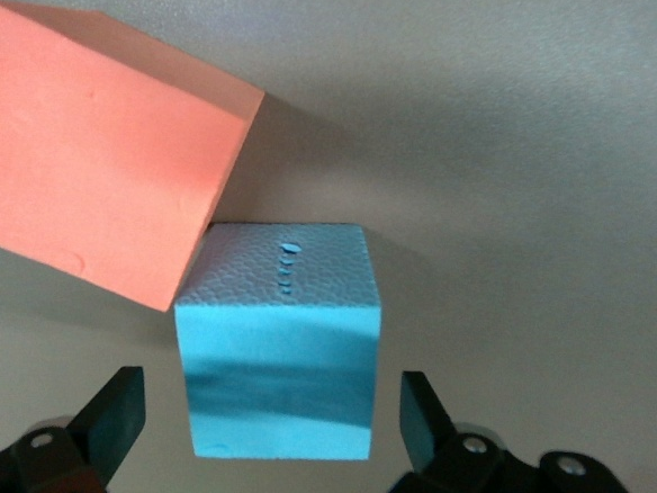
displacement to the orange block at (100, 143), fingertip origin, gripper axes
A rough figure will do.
It's 1in to the left, 3in up and 2in back.
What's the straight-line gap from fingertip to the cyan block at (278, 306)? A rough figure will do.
About 2in.
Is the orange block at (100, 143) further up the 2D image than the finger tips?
Yes.
